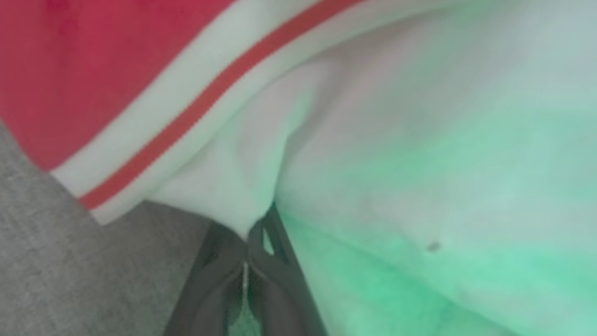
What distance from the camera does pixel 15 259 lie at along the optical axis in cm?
8.0

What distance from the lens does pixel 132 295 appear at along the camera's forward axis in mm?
90

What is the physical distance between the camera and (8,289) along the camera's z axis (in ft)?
0.267

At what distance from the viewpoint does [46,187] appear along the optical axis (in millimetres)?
78

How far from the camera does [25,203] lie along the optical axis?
78 mm
